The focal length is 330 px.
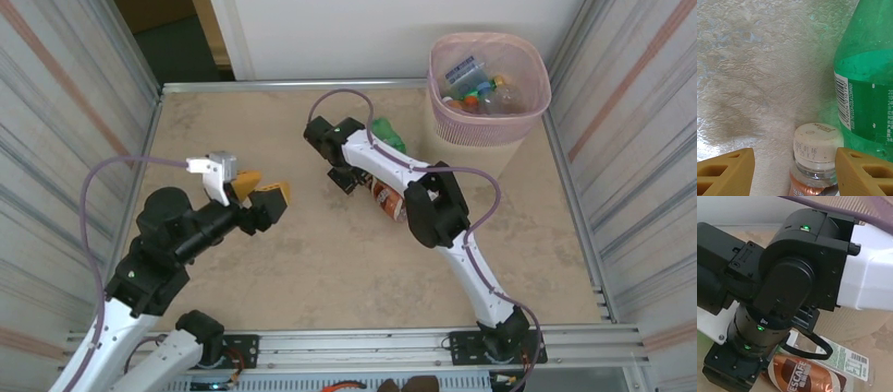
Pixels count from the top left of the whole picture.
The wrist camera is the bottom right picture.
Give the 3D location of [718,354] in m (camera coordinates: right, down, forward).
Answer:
(-0.083, 0.065, 0.368)

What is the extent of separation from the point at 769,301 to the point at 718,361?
5.43 inches

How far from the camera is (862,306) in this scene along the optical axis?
25.9 centimetres

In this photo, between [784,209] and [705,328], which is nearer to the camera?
[705,328]

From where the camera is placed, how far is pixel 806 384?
1.466ft

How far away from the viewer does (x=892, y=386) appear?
576 mm

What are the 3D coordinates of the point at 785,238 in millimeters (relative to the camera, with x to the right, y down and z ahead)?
(-7, -41, 240)

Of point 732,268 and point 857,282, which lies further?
point 732,268

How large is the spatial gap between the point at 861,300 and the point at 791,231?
7.7cm

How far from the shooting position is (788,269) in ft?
0.78

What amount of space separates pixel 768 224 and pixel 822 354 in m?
0.48

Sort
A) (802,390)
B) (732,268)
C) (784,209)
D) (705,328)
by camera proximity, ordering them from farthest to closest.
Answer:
(784,209) → (802,390) → (705,328) → (732,268)

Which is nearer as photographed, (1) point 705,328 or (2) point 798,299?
(2) point 798,299

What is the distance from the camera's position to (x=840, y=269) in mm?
241

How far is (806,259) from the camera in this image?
242mm

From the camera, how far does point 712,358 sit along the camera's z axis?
366 millimetres

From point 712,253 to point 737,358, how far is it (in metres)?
0.14

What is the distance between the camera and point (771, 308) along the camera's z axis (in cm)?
26.6

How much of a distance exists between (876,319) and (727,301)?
371 millimetres

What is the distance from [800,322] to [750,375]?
0.11 meters

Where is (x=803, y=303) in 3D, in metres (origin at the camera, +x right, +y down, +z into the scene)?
(0.007, 0.008, 0.267)

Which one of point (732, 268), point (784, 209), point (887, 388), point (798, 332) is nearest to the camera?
point (732, 268)

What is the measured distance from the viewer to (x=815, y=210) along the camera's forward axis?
28.7 cm
